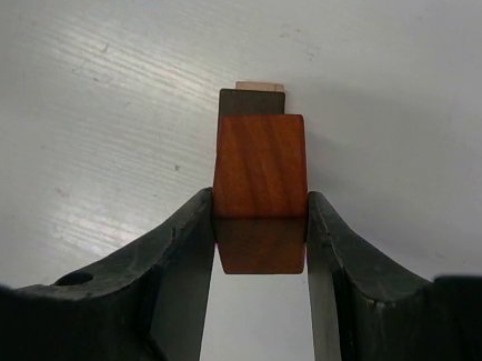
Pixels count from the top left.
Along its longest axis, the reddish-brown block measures 2 inches.
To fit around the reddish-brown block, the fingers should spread 1 inch.
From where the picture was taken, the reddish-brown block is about 5 inches away.
